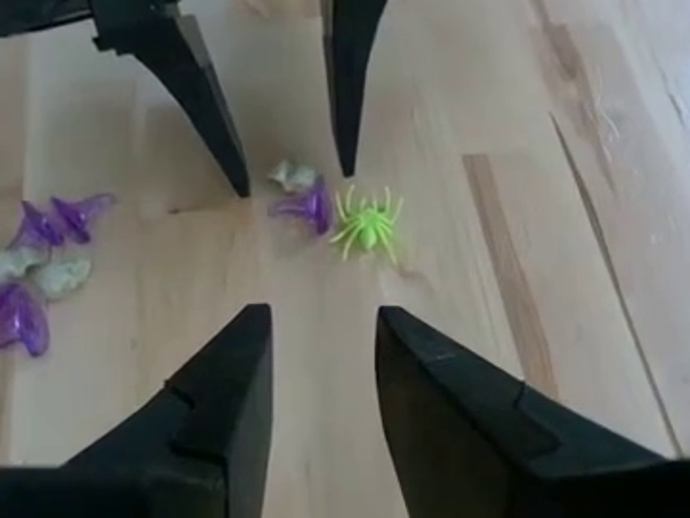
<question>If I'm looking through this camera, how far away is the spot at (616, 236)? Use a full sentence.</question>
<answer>The depth of the spot at (616, 236) is 9.9 inches.</answer>
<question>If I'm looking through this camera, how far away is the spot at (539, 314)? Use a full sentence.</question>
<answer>The depth of the spot at (539, 314) is 9.3 inches.</answer>
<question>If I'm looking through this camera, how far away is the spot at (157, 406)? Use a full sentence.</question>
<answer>The depth of the spot at (157, 406) is 2.7 inches.</answer>
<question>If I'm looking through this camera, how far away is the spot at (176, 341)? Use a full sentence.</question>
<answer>The depth of the spot at (176, 341) is 8.5 inches.</answer>
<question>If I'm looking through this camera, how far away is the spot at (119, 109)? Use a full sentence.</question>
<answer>The depth of the spot at (119, 109) is 9.8 inches.</answer>
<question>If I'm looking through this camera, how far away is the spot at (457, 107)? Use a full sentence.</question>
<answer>The depth of the spot at (457, 107) is 10.6 inches.</answer>
